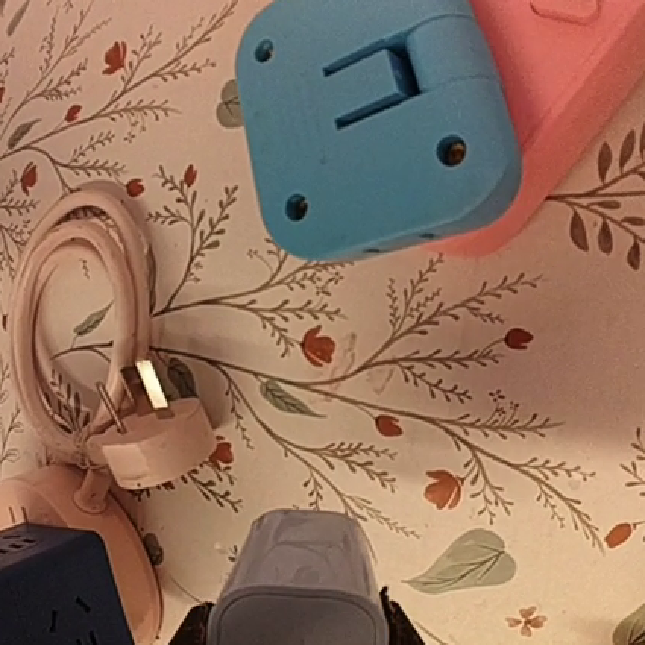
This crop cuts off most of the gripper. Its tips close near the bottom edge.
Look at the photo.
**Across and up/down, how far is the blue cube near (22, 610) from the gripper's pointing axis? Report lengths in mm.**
Left: 85mm and down: 40mm

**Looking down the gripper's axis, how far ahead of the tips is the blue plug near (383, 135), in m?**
0.037m

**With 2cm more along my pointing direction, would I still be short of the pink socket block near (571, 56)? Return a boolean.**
True

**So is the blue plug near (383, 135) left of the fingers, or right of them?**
Right

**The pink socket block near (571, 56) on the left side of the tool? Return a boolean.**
False

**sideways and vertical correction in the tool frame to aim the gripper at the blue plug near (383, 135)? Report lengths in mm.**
Right: 16mm and up: 87mm

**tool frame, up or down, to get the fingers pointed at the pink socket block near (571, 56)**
Up

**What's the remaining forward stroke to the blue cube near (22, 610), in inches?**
1.0in

